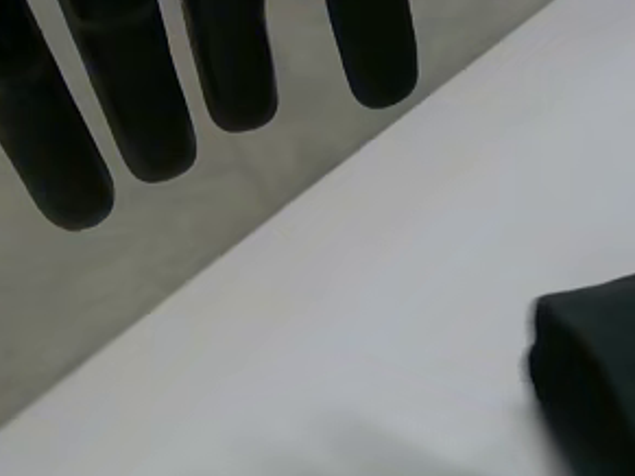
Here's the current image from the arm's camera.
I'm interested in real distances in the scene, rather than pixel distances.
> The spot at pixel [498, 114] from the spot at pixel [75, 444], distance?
About 303 mm.
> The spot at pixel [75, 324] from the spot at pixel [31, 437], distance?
About 81 mm.
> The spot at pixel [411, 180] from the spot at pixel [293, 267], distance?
About 86 mm.
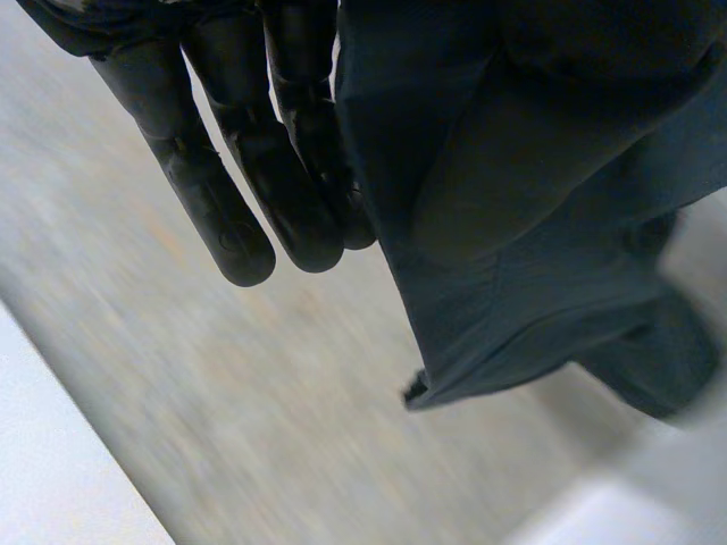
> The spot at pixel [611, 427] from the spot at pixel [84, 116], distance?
About 818 mm.
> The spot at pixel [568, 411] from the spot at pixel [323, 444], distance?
About 319 mm.
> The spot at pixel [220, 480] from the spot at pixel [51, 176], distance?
About 469 mm.
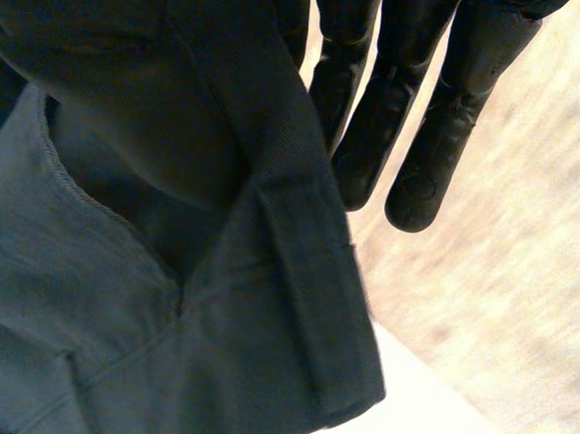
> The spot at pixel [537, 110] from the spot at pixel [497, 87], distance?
About 70 mm.
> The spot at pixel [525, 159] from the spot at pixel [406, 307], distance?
About 308 mm.
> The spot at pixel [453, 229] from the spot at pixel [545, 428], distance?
About 325 mm.
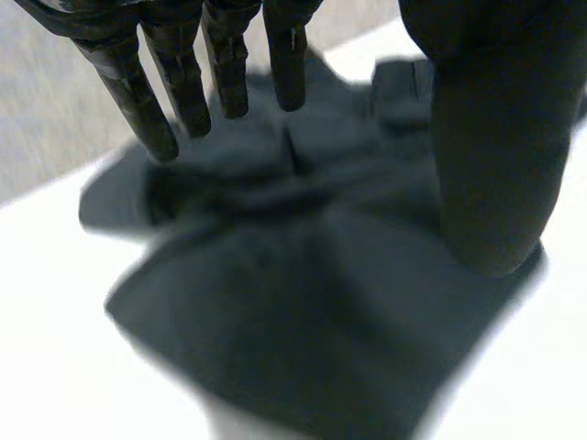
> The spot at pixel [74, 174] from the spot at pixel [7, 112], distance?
About 135 mm.
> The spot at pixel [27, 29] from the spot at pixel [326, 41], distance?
About 551 mm.
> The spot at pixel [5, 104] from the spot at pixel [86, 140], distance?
About 124 mm.
